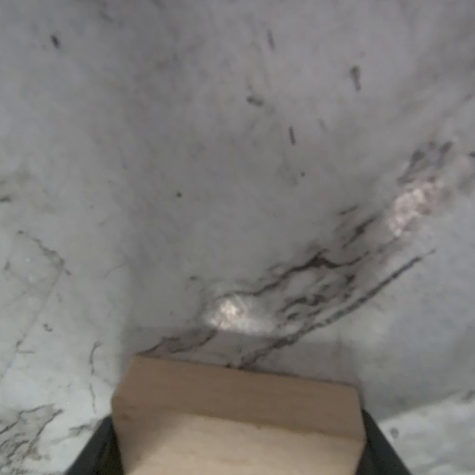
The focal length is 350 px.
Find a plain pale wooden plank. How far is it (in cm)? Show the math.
Location: (220, 430)
Opposite edges: (112, 411), (360, 452)
Apparent span = √((360 - 112)² + (452 - 411)²) = 251 px
Physical span ≈ 5.8 cm
Distance from the camera = focal length · physical span / apparent span = 350 · 5.8 / 251 = 8.1 cm
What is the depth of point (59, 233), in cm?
8.0
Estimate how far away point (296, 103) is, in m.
0.062
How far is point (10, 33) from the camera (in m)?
0.062
